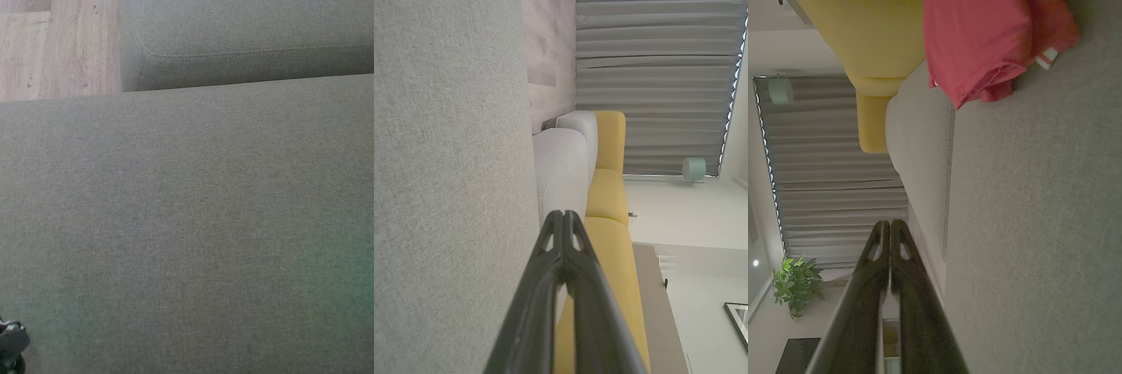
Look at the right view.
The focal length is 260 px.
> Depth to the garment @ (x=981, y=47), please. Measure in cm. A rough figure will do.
It's about 18 cm away.
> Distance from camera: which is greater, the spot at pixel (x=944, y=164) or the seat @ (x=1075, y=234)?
The spot at pixel (x=944, y=164), I'd say.
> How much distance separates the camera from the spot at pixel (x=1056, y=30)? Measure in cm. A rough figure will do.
Looks like 15 cm.
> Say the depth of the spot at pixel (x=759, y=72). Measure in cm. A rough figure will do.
Around 279 cm.
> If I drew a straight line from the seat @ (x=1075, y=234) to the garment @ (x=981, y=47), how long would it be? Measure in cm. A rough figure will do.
It comes to 13 cm.
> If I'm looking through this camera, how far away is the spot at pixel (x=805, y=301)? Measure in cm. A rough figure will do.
306 cm from the camera.
